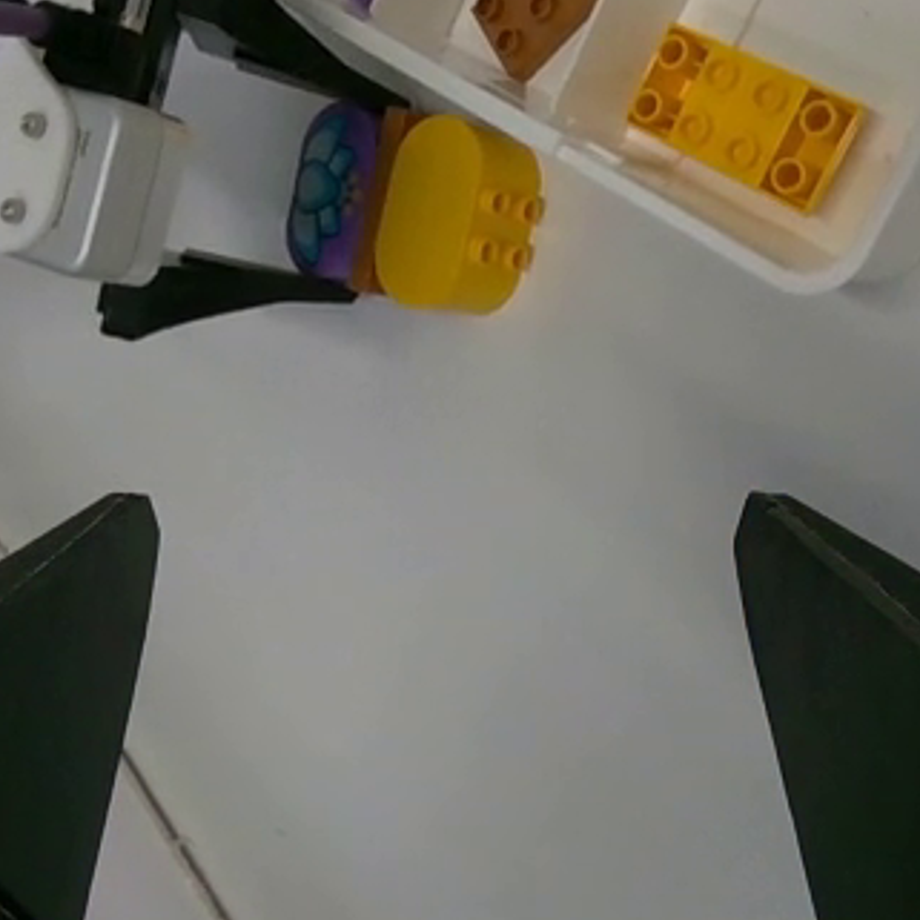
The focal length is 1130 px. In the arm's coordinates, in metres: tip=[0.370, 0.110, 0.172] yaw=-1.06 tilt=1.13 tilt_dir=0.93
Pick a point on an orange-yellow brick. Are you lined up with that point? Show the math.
Orange-yellow brick: at (715, 101)
Where the gripper would land, going straight down: (918, 504)
Error right in the image: about -0.040 m
Error up in the image: about 0.110 m
Image right, in the arm's axes = (cos(yaw), sin(yaw)) = (cos(-1.06), sin(-1.06)) = (0.489, -0.872)
Image up, in the arm's axes = (-sin(yaw), cos(yaw)) = (0.872, 0.489)
Move = error right * image right + error up * image up = -0.040 * (0.489, -0.872) + 0.110 * (0.872, 0.489) = (0.076, 0.089) m
Goal = tip + move = (0.370, 0.110) + (0.076, 0.089) = (0.446, 0.199) m
Length of the move = sqrt(0.076^2 + 0.089^2) = 0.117 m
Lined up (within 0.02 m)? 0.117 >= 0.02, so no
